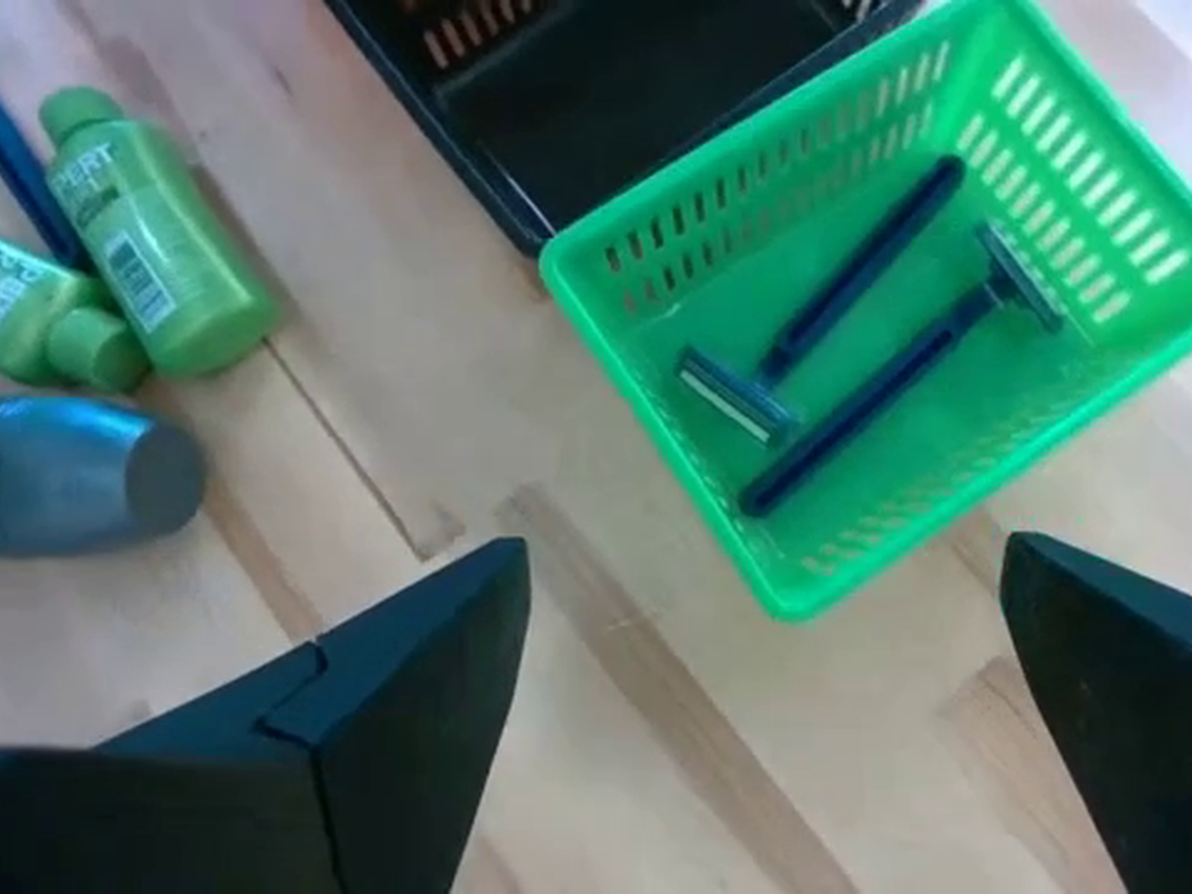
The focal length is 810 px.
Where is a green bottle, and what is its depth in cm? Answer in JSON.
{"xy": [192, 294], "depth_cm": 23.3}
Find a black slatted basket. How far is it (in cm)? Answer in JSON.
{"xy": [559, 90], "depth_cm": 27.2}
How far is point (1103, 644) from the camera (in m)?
0.084
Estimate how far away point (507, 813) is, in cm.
23.1
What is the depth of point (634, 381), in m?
0.201
